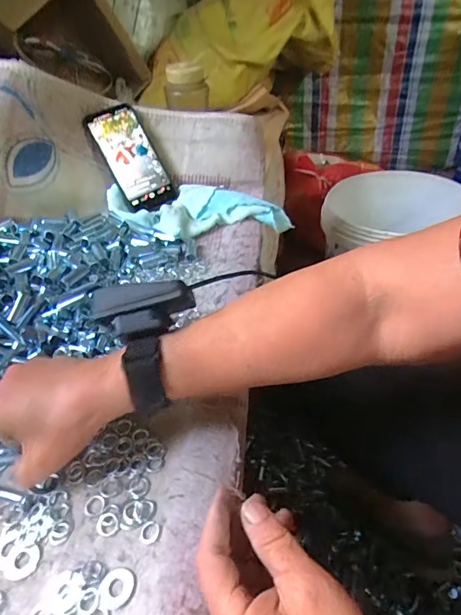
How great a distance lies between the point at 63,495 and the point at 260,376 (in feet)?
0.561

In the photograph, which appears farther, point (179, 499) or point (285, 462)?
point (285, 462)

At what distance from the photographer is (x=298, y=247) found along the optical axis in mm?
1054

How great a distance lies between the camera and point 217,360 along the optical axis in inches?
10.35

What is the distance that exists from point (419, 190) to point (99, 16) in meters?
0.775

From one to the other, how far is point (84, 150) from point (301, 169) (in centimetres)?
53.3

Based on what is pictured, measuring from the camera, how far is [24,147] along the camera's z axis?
20.24 inches

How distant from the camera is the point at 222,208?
1.798 ft

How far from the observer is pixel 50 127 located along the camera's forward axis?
0.531 metres

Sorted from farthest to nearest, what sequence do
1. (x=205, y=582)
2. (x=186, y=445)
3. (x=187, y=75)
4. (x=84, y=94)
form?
(x=187, y=75) > (x=84, y=94) > (x=186, y=445) > (x=205, y=582)

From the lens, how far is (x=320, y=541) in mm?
603

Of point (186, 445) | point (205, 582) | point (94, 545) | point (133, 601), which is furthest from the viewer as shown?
point (186, 445)

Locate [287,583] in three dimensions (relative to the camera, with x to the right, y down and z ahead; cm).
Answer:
(2.8, 13.6, 19.5)

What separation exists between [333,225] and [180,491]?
0.663m

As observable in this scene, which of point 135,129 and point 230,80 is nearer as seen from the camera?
point 135,129

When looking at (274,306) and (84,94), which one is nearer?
(274,306)

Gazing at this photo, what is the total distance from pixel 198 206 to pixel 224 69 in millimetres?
552

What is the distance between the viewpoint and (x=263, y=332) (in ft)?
0.852

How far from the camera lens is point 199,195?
0.566m

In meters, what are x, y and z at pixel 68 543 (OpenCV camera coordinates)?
(-0.110, 0.160, 0.267)

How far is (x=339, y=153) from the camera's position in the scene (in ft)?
4.185

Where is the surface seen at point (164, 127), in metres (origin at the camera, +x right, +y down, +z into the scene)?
(-0.098, -0.266, 0.584)

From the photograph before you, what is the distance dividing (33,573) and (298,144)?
1303mm
